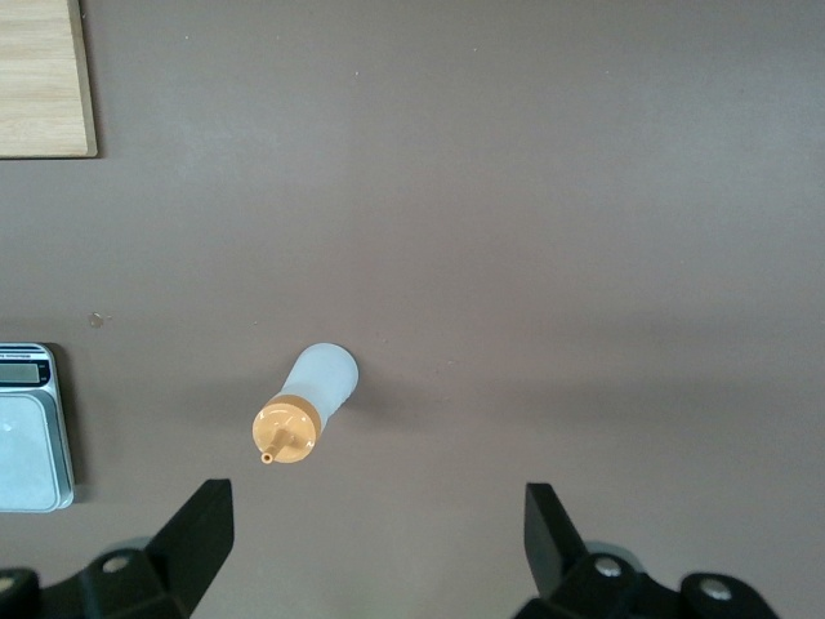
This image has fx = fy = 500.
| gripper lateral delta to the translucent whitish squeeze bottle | left 8.9 centimetres |
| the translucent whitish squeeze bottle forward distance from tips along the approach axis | 23.1 centimetres |
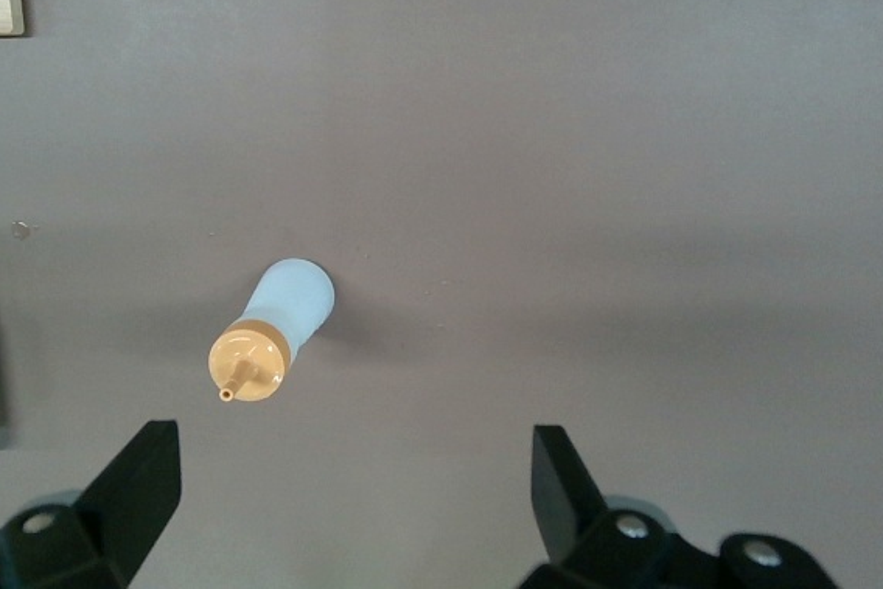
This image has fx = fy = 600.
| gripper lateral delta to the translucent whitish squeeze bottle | left 7.1 centimetres |
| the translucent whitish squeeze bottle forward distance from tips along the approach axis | 30.0 centimetres |
